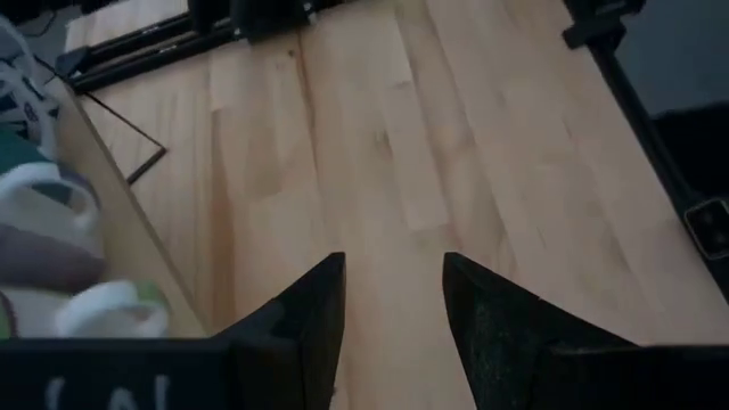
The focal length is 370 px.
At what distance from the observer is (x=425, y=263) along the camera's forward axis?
37.2cm

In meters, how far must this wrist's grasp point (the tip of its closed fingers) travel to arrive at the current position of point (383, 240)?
0.281

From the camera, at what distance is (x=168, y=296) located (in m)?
0.258

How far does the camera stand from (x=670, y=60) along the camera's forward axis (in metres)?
0.387

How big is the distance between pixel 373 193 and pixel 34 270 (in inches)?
11.35

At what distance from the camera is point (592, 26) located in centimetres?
41.2

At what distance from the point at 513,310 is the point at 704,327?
35.2 centimetres

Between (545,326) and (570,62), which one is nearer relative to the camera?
(545,326)

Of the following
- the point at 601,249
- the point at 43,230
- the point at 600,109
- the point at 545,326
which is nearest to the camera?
the point at 545,326

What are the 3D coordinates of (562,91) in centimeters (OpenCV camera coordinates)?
(21.5, -12.9, 40.4)

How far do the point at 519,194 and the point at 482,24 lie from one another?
0.232 meters

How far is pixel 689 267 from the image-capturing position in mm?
319

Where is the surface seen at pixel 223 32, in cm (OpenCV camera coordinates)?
(-21.1, -26.0, 54.0)

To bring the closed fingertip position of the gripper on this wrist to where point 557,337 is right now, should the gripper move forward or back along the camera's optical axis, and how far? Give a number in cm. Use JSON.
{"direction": "back", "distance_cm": 5.0}

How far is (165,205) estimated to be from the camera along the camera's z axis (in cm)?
47.1

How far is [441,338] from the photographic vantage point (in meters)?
0.344

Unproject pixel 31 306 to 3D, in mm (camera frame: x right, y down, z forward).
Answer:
(-149, 44, 163)

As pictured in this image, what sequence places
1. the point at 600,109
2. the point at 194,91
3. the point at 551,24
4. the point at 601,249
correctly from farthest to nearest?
the point at 194,91, the point at 551,24, the point at 600,109, the point at 601,249

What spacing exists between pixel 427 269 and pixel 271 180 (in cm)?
21.5

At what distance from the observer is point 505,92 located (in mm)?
418

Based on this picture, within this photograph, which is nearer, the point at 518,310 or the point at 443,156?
the point at 518,310

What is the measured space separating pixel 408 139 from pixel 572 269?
215 mm

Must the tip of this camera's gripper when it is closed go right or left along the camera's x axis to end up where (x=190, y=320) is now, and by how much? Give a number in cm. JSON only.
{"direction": "left", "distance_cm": 12.9}

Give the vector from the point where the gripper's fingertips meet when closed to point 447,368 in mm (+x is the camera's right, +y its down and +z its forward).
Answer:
(63, 126, 225)

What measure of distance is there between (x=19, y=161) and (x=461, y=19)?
0.476 meters

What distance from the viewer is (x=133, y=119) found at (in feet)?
1.774

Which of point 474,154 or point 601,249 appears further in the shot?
point 474,154
